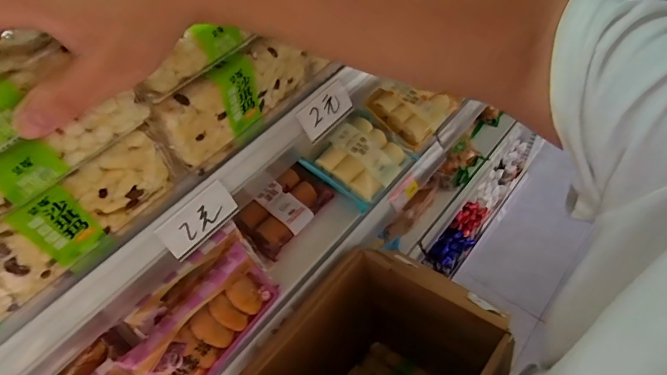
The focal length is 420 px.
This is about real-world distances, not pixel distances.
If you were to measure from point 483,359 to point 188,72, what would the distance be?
0.566 meters

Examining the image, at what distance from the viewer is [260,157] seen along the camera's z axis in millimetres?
421

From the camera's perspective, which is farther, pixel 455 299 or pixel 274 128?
pixel 455 299

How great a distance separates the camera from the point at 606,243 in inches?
11.73

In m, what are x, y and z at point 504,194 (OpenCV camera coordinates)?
(0.664, 0.027, 1.584)

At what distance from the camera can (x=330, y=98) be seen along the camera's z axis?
44.3 cm

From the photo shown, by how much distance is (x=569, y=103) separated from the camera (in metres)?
0.265

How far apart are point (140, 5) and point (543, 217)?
1.827 meters

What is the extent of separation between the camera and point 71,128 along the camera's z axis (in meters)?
0.259

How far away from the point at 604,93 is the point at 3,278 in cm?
39.2

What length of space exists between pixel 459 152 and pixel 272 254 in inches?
28.82

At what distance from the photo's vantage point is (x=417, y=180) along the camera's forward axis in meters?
0.748

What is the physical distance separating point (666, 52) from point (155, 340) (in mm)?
547

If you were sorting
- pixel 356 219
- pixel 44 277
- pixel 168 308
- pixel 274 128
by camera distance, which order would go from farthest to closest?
pixel 356 219 → pixel 168 308 → pixel 274 128 → pixel 44 277

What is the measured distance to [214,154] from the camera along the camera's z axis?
366 mm

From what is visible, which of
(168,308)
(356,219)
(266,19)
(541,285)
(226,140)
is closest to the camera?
(266,19)

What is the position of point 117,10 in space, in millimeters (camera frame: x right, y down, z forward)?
(-115, -94, 229)

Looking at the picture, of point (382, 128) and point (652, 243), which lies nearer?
point (652, 243)

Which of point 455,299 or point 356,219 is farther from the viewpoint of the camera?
point 356,219

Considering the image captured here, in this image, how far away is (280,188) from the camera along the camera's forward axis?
2.210 ft

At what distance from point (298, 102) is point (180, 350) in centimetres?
33.0

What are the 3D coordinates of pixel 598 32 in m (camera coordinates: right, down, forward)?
(0.166, -0.097, 0.257)

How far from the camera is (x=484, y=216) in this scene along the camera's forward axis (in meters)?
1.499
